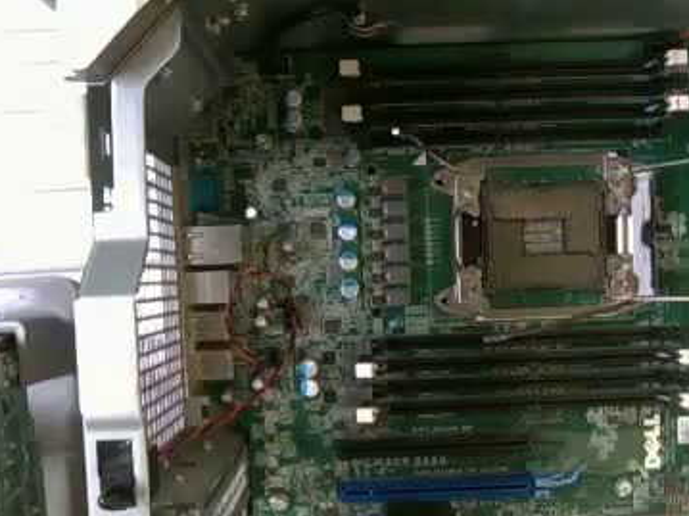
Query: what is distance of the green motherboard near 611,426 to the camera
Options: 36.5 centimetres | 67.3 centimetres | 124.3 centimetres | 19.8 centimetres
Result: 36.5 centimetres
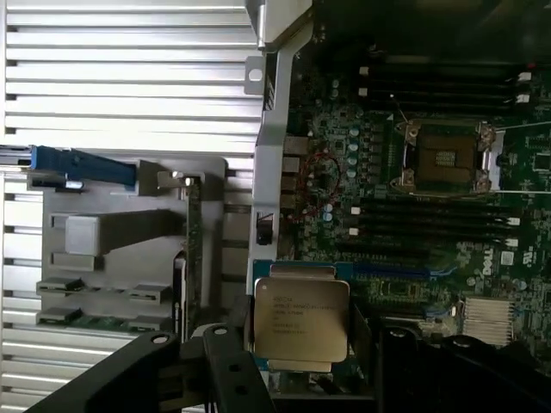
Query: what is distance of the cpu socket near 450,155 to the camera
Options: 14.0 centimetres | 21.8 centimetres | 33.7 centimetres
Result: 33.7 centimetres
